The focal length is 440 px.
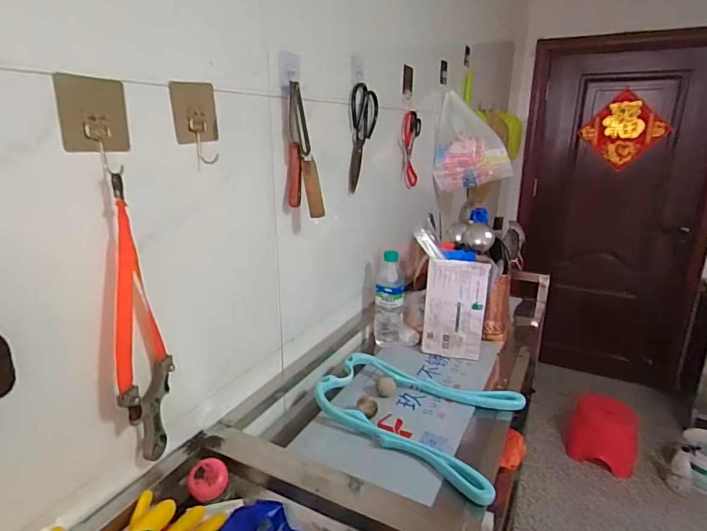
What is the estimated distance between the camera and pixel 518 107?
7.929 ft

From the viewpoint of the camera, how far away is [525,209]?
2.517 meters

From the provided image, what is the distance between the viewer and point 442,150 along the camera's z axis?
4.181 feet

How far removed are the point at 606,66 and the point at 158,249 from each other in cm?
240.9

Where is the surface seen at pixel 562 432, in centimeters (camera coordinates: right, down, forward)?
(94.8, 75.6, 199.9)

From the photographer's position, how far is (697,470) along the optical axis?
1.692m

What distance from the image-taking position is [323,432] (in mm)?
733

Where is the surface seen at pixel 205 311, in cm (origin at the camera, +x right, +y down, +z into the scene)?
(-19.8, 6.1, 58.7)

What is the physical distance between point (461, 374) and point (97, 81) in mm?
759

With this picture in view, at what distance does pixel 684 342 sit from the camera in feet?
6.699

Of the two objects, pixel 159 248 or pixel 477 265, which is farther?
pixel 477 265

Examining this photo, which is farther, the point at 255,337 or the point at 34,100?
the point at 255,337

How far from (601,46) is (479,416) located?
217.2 cm

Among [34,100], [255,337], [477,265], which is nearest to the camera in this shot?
[34,100]

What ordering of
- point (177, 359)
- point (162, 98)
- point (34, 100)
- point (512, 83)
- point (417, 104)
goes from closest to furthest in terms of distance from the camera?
point (34, 100) → point (162, 98) → point (177, 359) → point (417, 104) → point (512, 83)

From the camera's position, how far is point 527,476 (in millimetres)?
1809

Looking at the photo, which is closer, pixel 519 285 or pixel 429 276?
pixel 429 276

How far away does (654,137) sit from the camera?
213.5 cm

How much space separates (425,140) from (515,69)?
140.2cm

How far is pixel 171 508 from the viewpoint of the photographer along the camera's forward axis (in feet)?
1.487

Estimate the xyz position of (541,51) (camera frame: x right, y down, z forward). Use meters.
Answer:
(0.972, -1.103, 2.273)

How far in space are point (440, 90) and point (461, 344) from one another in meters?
0.744

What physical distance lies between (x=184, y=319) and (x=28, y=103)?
28.3cm
